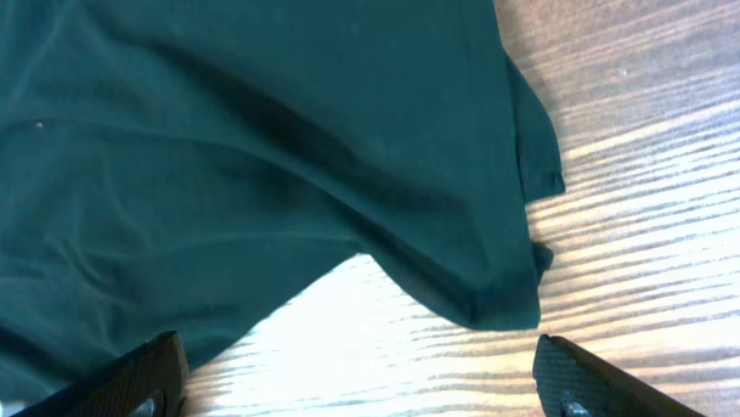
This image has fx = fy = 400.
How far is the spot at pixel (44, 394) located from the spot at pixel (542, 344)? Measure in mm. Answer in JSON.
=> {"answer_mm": 435}
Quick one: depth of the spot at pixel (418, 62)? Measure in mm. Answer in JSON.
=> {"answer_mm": 192}
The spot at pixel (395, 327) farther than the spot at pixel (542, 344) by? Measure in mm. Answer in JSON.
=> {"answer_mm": 151}
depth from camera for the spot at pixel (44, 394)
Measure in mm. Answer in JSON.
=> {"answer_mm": 345}
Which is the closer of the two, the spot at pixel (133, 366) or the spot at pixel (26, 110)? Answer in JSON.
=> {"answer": "spot at pixel (133, 366)"}
